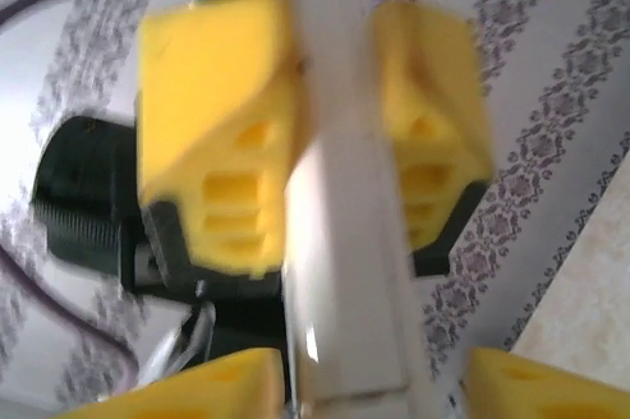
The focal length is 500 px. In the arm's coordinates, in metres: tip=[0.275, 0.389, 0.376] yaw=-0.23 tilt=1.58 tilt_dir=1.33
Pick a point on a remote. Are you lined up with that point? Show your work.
Remote: pixel (343, 190)
Where the gripper would land if it went straight down: right of the image
Offset right in the image ≈ 0.031 m (measured parallel to the ground, though from here the point appears left of the landing spot)
Offset up in the image ≈ 0.001 m
Image right, in the arm's axes = (cos(yaw), sin(yaw)) = (cos(-0.23), sin(-0.23)) = (0.974, -0.228)
Image up, in the arm's axes = (-sin(yaw), cos(yaw)) = (0.228, 0.974)
Move = offset right × image right + offset up × image up = 0.031 × (0.974, -0.228) + 0.001 × (0.228, 0.974) = (0.030, -0.006) m
New position = tip + move = (0.275, 0.389) + (0.030, -0.006) = (0.305, 0.383) m
Length of the move = √(0.030² + (-0.006)²) = 0.031 m
Lined up (within 0.02 m)? 0.031 ≥ 0.02, so no
